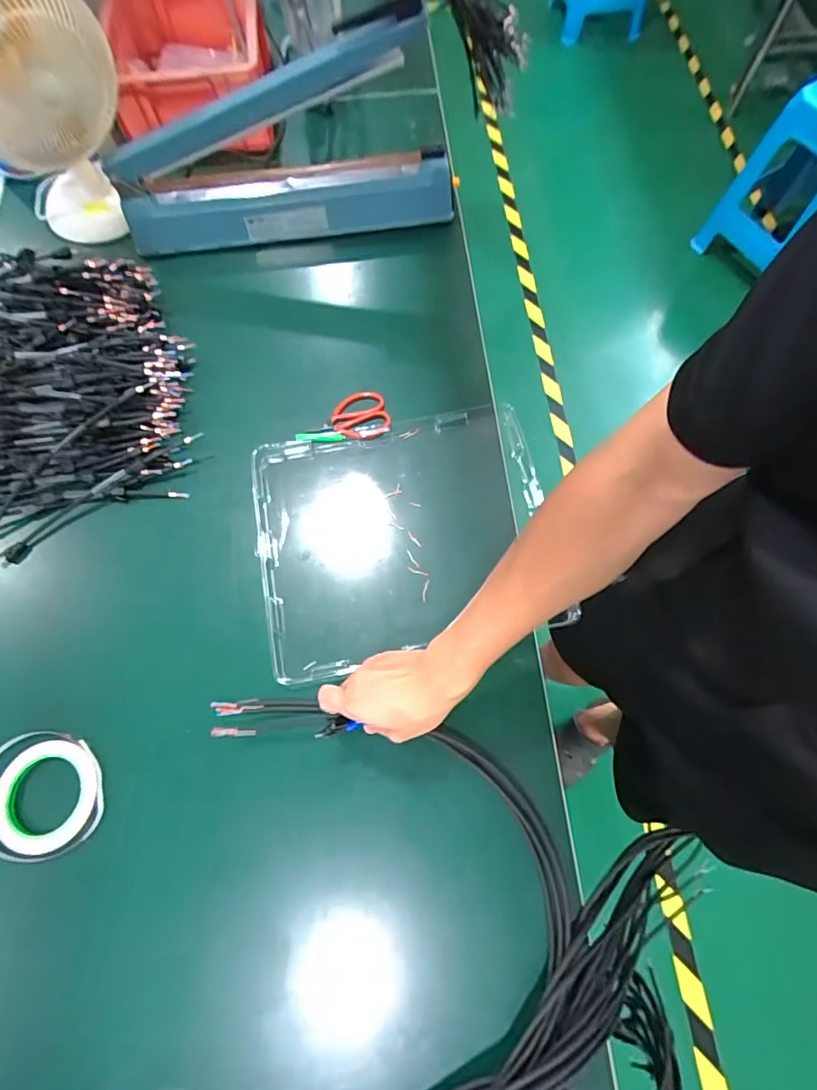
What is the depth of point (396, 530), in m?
0.635
